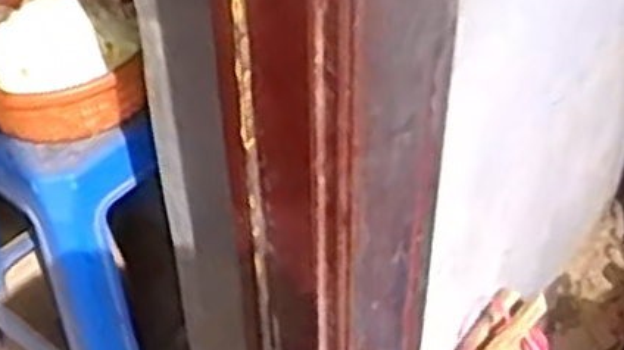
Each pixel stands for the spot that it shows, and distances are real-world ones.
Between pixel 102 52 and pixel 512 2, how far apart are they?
0.483 meters

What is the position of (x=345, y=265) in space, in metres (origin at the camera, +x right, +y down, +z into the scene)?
(0.029, 0.081, 0.904)

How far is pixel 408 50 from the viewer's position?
0.776 meters

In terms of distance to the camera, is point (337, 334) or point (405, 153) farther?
point (337, 334)

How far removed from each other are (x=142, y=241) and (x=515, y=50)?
804 mm

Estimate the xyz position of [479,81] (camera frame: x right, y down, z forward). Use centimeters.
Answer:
(18.8, -10.5, 119.4)

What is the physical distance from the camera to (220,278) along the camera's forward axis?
3.714 ft

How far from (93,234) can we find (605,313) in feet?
3.084

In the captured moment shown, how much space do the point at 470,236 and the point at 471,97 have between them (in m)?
0.207

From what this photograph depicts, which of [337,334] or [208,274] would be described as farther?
[208,274]

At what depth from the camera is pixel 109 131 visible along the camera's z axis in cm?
123.4

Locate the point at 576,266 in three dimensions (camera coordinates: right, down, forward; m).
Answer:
(0.451, 0.160, 1.789)

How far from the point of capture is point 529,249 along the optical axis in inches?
56.22

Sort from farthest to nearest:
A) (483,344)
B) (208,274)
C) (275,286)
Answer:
(483,344), (208,274), (275,286)

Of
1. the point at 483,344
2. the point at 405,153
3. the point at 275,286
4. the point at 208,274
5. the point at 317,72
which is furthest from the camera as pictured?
the point at 483,344

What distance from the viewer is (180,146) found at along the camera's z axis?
102.1 cm

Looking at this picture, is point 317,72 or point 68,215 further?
point 68,215

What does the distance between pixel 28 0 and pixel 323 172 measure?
2.133 ft

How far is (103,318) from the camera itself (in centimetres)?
131.9

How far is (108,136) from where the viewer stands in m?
1.234

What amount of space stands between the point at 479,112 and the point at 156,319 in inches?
29.70

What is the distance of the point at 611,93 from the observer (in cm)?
155.9

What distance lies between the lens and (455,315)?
136.6 cm
